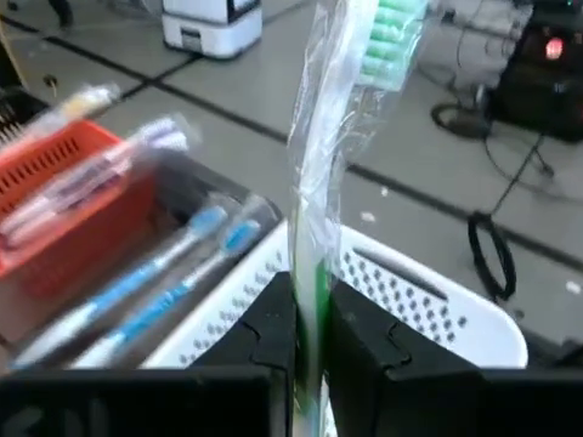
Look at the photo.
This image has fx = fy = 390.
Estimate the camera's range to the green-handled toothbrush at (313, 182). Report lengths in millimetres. Roughly 75 mm from the viewpoint.
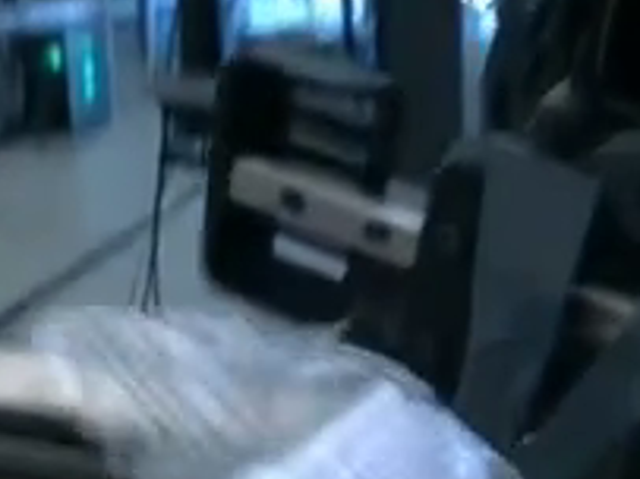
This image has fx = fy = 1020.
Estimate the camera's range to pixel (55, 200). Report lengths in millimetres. Roughly 4166 mm from the viewpoint.
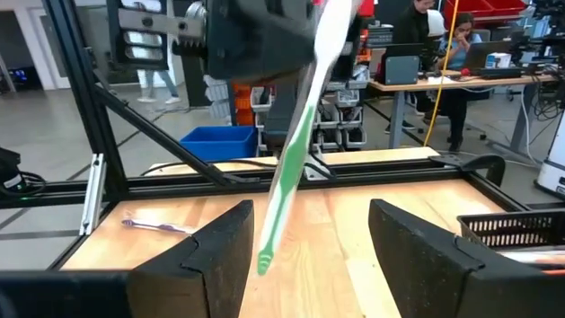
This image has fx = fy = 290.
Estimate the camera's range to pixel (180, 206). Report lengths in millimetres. Roughly 573 mm from the viewpoint.
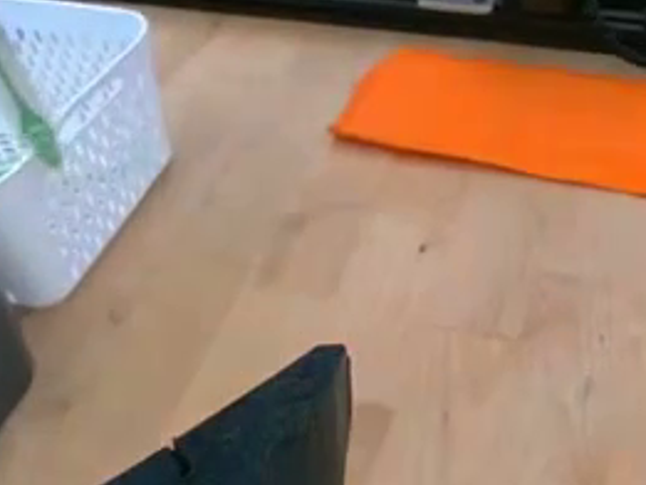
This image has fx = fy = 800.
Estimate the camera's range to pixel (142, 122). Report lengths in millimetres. Roughly 436 mm from the viewpoint.
